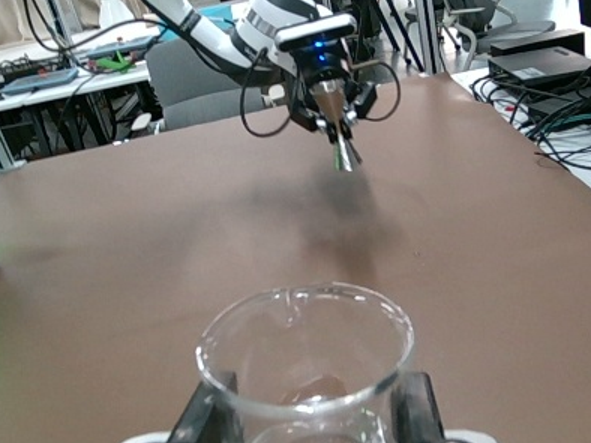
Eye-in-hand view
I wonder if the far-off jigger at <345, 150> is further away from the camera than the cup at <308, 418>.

Yep.

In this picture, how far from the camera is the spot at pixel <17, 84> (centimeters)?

286

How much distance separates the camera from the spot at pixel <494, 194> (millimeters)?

856

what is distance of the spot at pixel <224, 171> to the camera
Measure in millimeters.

1205

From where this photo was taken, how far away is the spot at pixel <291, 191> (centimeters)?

104

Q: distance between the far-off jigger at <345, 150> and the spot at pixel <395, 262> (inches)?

8

